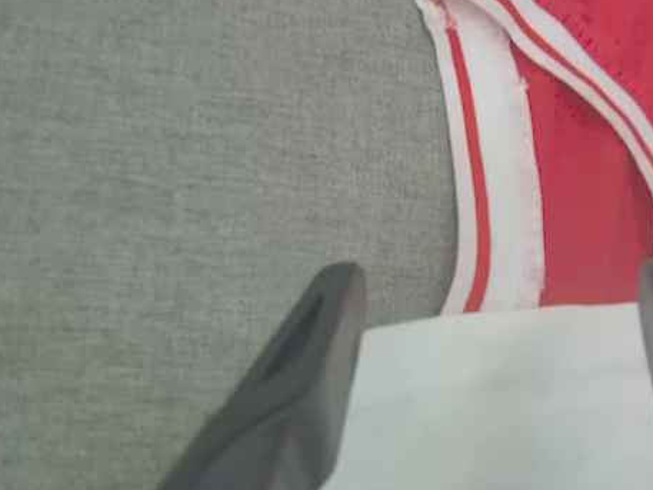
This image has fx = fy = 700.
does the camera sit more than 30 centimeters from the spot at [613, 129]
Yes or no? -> no
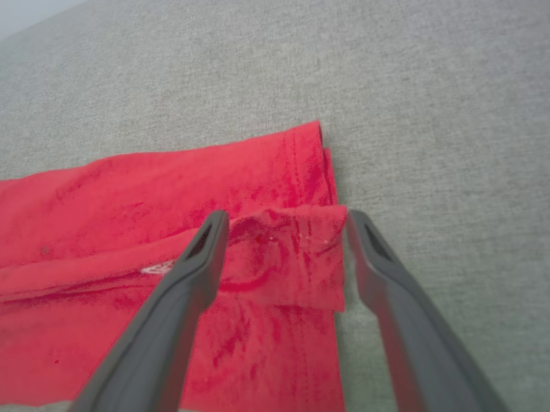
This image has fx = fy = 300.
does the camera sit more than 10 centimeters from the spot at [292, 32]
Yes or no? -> yes
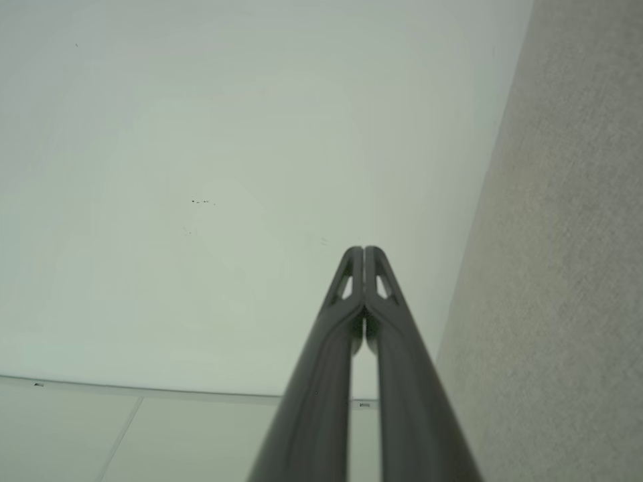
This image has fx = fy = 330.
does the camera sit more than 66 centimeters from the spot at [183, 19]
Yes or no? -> no
